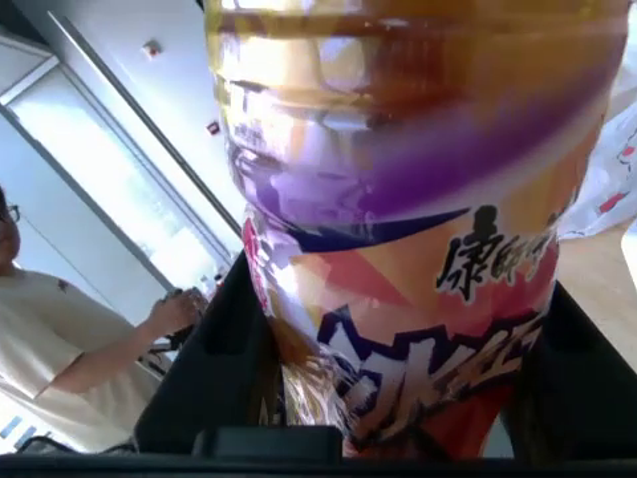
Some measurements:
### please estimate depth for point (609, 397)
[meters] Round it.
0.07

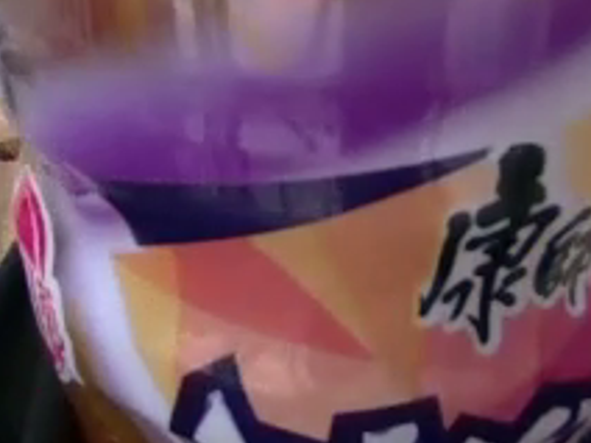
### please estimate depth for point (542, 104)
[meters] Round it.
0.06

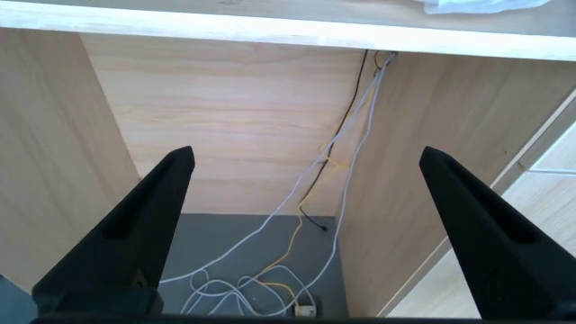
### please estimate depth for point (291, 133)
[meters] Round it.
0.92

